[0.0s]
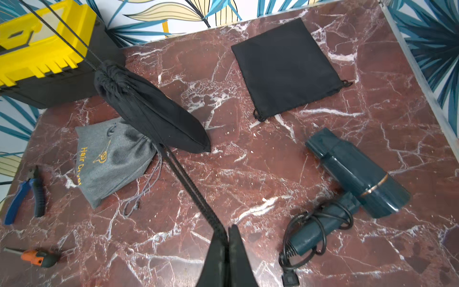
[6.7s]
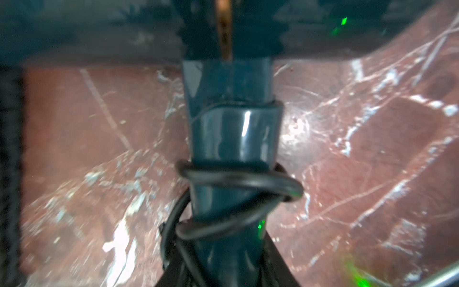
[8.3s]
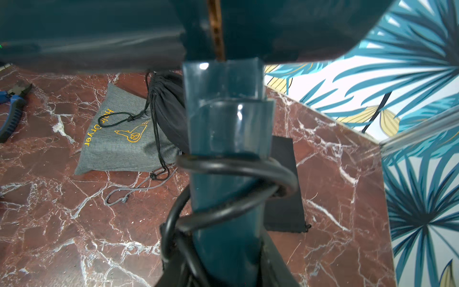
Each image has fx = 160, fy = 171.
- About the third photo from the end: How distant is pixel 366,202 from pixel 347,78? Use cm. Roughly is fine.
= 27
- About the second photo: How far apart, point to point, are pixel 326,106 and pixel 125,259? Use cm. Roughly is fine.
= 17
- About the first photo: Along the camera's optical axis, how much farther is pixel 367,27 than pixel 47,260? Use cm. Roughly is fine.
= 6
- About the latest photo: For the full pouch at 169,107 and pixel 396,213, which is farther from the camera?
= pixel 396,213
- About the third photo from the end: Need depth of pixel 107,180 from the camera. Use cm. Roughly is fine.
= 36
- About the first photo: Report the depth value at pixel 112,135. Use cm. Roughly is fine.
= 37
